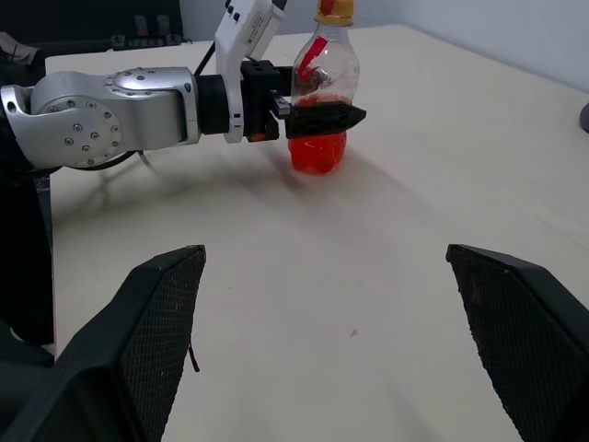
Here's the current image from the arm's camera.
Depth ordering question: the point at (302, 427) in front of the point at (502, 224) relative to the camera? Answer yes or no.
yes
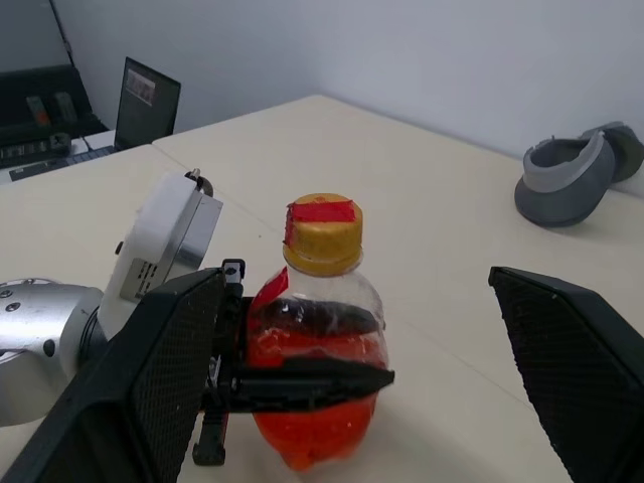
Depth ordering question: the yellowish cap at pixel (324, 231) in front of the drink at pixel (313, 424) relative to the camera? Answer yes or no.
yes
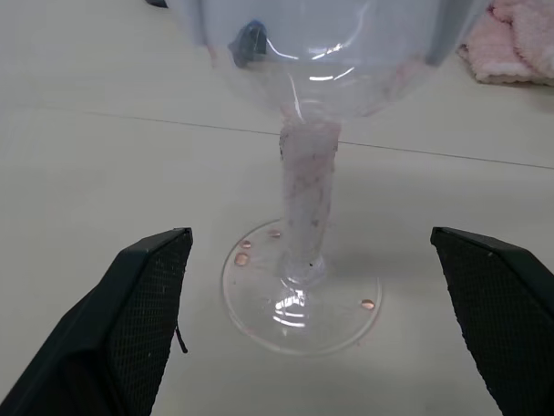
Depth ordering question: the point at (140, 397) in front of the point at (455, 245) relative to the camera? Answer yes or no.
yes
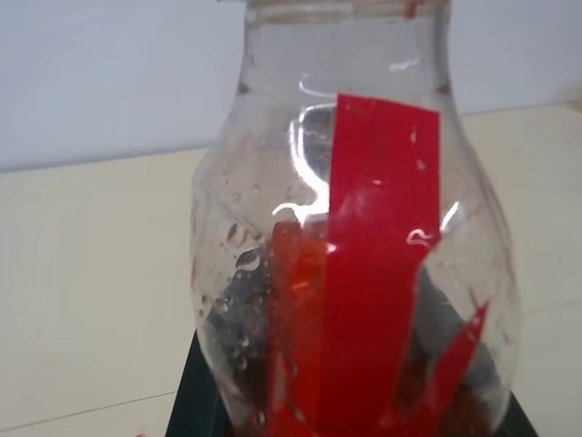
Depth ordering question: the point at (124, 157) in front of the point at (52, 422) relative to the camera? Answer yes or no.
no
